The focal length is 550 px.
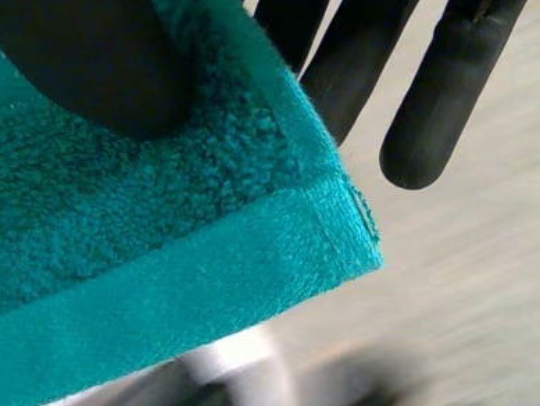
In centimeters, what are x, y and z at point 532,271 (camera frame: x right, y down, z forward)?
(25.6, 6.7, 54.8)

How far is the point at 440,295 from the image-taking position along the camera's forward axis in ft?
1.898

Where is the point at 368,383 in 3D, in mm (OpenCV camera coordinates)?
(109, 200, 626)

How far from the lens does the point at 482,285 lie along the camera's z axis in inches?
22.21

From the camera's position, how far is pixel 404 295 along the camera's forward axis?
0.589 m

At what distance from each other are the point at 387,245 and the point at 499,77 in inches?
7.78

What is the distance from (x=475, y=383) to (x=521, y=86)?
0.307 m

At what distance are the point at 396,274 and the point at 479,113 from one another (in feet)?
0.604

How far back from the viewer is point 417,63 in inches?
20.71

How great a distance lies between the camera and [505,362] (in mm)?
578

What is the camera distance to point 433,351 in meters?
0.595

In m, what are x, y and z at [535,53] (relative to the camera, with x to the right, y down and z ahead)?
(0.241, -0.136, 0.498)

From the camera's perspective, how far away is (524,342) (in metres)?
0.568

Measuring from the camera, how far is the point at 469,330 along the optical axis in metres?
0.579

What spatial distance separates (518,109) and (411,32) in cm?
12.2

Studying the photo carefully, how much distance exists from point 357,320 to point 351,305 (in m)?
0.018

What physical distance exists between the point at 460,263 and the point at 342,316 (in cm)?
13.8

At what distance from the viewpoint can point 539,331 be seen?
56.1 cm
